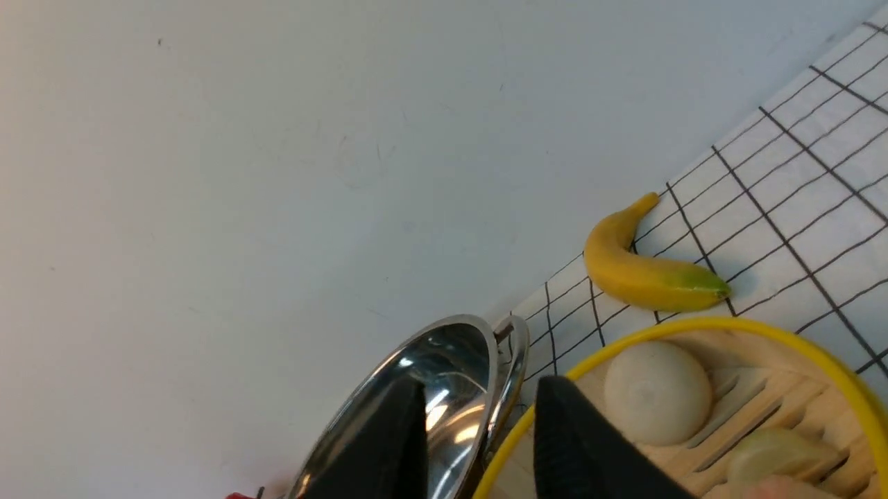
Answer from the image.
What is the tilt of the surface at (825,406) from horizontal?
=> 4 deg
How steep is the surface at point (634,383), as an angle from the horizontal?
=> 22 deg
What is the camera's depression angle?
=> 15 deg
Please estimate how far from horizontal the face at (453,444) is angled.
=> 20 deg
